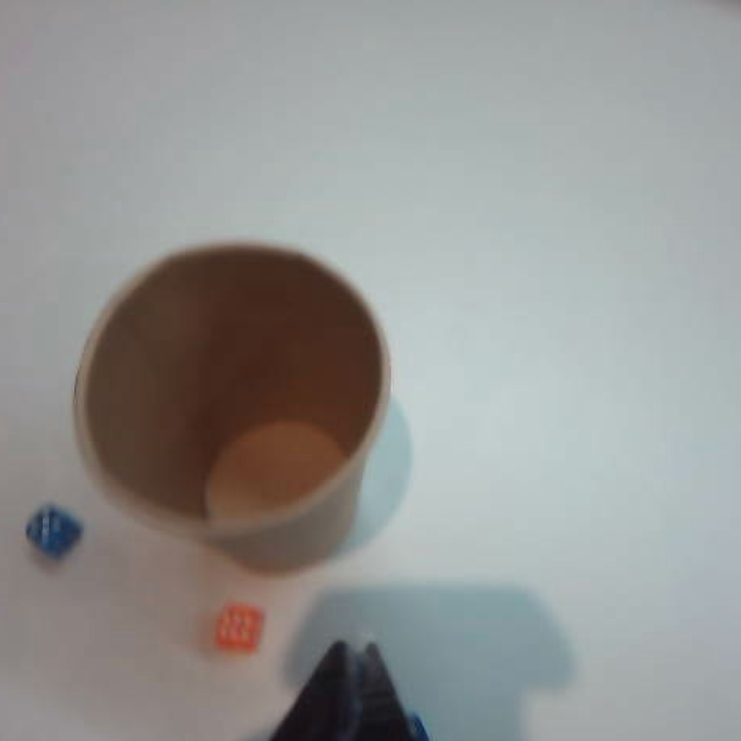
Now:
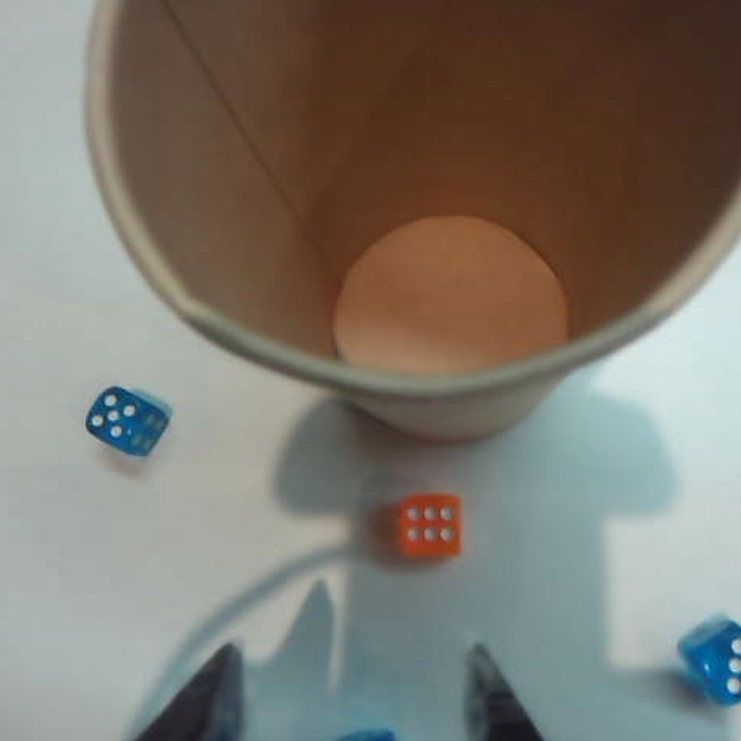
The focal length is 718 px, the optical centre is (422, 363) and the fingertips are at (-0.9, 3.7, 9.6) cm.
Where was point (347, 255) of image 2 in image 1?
[219, 447]
